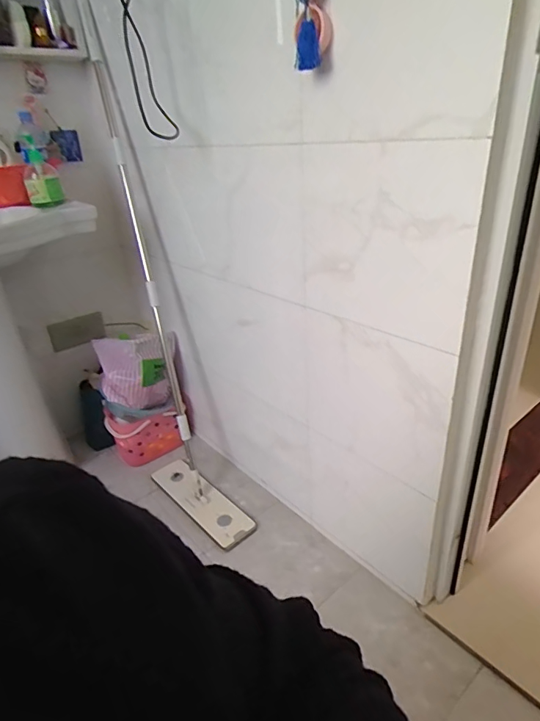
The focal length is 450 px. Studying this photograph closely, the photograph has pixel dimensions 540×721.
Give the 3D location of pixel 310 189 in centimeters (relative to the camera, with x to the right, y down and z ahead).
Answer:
(7.2, -30.0, 79.4)

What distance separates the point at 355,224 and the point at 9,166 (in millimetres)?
842

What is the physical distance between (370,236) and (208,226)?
515 millimetres

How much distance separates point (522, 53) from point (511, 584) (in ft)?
3.05

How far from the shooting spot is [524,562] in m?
0.96

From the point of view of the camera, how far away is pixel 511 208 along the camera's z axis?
0.60m

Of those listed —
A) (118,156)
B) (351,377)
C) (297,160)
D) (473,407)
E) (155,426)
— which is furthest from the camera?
(155,426)

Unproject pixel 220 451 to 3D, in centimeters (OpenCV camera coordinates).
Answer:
(-15.7, 29.0, 143.6)

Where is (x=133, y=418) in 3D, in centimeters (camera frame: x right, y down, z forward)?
(-39.8, 16.9, 132.2)

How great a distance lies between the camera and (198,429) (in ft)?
4.83

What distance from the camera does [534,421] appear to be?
1437mm

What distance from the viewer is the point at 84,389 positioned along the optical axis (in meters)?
1.44

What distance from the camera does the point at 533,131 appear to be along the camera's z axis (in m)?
0.56

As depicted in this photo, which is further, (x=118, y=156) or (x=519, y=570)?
(x=118, y=156)

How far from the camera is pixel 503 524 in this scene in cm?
108.8

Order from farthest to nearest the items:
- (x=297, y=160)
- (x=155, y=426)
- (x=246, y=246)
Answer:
1. (x=155, y=426)
2. (x=246, y=246)
3. (x=297, y=160)

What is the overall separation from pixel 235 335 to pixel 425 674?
2.581 ft

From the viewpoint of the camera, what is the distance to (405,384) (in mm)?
785

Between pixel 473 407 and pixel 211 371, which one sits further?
pixel 211 371

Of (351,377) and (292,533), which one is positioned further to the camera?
(292,533)

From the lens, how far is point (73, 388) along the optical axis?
1442 mm

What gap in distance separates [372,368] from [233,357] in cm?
43.6

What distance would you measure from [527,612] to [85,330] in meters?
1.32
